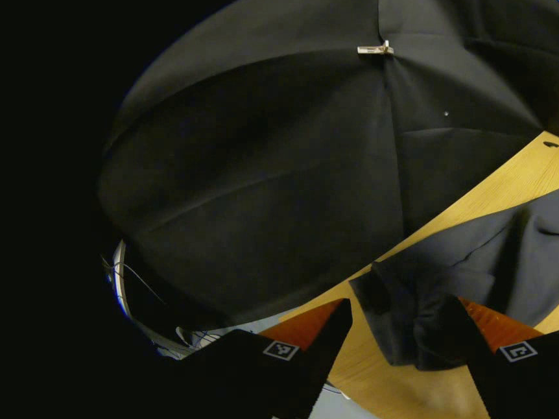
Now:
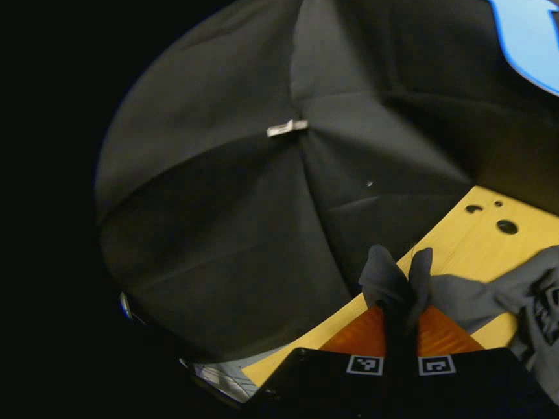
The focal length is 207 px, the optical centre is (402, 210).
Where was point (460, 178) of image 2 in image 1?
[532, 121]
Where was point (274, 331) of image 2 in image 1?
[309, 278]
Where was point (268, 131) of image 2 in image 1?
[358, 49]
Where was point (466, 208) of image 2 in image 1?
[543, 143]
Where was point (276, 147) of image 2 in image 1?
[360, 67]
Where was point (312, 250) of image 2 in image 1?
[377, 179]
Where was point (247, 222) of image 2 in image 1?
[313, 137]
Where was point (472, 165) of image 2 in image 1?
[543, 113]
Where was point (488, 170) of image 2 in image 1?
[557, 119]
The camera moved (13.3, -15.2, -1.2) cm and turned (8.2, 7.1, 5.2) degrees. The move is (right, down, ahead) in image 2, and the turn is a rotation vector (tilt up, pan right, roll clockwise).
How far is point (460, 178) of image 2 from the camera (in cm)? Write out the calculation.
Match in image 1: (532, 121)
Lens distortion: too large to triangulate
Estimated depth ~ 58.6 cm
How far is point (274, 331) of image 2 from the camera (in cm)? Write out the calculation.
Match in image 1: (309, 278)
Lens distortion: too large to triangulate
Estimated depth ~ 59.3 cm
